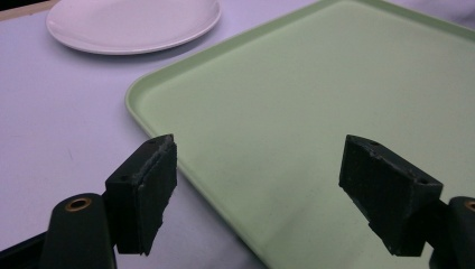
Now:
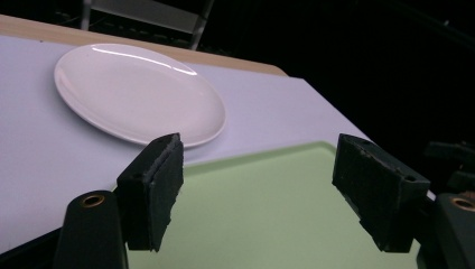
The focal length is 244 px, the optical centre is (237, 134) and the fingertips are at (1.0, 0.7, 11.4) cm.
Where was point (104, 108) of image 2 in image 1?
[104, 40]
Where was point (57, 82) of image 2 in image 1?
[51, 32]
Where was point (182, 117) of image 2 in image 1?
[176, 22]
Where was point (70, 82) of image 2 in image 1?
[64, 30]
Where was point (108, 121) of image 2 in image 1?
[110, 46]
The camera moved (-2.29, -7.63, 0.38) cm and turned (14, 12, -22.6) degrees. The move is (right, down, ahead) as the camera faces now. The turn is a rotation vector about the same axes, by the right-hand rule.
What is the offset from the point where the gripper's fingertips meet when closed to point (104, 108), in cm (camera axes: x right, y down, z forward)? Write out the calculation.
Match in image 1: (104, 40)
Lens distortion: small
Corrected for the turn = (104, 40) rotated by (-14, -12, 22.6) degrees = (85, 41)
Disparity in y = 41 − 108 = -67 px
Pixels from centre = 41 − 134 = -93 px
Depth = (focal length × move down − pixels from centre × move ahead) / disparity = (244 × (-7.63) − (-93) × 0.38) / (-67) = (-1861.72 − (-35.34)) / (-67) = -1826.38 / (-67) = 27.3 cm
Right of the camera = (x − centre x) × depth / focal length = (104 − 237) × 27.3 / 244 = -14.9 cm
Down from the camera = (y − centre y) × depth / focal length = (108 − 134) × 27.3 / 244 = -2.9 cm
From the fingertips = (right, down, depth) − fingertips = (-14.9, -2.9, 27.3) − (1.0, 0.7, 11.4) = (-15.9, -3.6, 15.9) cm
Between the fingers? no
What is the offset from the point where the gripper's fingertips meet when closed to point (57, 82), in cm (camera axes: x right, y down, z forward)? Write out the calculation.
Match in image 1: (51, 32)
Lens distortion: small
Corrected for the turn = (51, 32) rotated by (-14, -12, 22.6) degrees = (34, 8)
Disparity in y = 8 − 82 = -74 px
Pixels from centre = 8 − 134 = -126 px
Depth = (focal length × move down − pixels from centre × move ahead) / disparity = (244 × (-7.63) − (-126) × 0.38) / (-74) = (-1861.72 − (-47.88)) / (-74) = -1813.84 / (-74) = 24.5 cm
Right of the camera ≈ -18.3 cm
Down from the camera ≈ -5.3 cm
From the fingertips = (right, down, depth) − fingertips = (-18.3, -5.3, 24.5) − (1.0, 0.7, 11.4) = (-19.3, -6.0, 13.1) cm
Between the fingers? no
